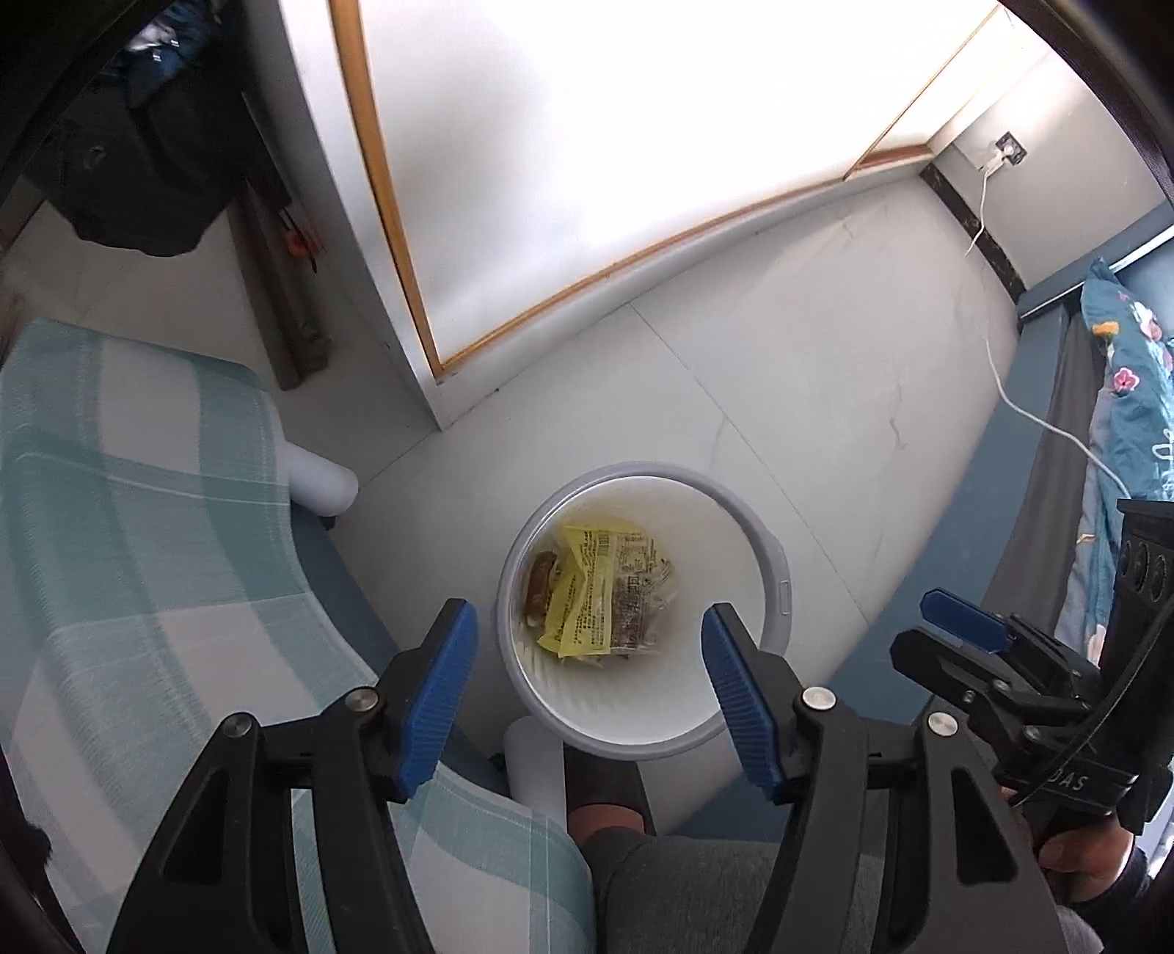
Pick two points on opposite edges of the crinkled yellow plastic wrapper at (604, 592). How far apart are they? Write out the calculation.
True size ≈ 11.9 cm
Opposite edges: (554, 583), (667, 604)
Apparent size = sqrt((667 - 554)^2 + (604 - 583)^2) = 115 px
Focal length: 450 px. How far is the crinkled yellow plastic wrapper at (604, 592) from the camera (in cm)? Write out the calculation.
Depth = focal length * true size / apparent size = 450 * 11.9 / 115 = 46.6 cm
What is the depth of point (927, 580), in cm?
49.8
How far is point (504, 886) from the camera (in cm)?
17.0
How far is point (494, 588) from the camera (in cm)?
49.3
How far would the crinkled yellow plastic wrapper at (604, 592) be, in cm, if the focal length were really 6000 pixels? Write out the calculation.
Depth = focal length * true size / apparent size = 6000 * 11.9 / 115 = 620.9 cm
